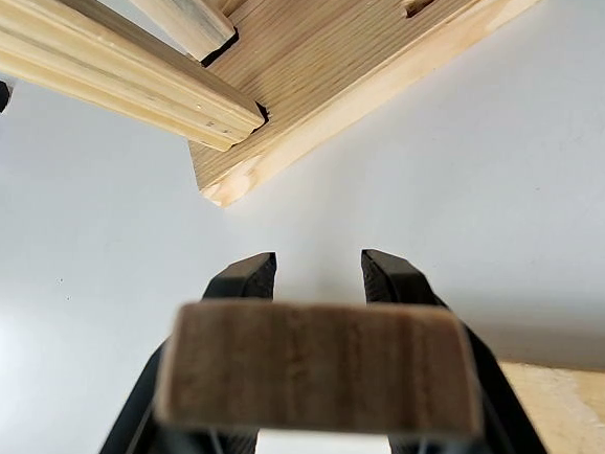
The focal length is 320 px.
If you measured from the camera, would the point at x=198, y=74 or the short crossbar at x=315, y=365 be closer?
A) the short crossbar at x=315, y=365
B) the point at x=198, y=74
A

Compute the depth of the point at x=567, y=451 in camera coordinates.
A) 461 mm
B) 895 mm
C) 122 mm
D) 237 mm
C

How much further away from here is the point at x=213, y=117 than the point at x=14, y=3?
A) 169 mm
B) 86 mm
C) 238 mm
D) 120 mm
B

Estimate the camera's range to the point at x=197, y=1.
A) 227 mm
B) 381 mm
A

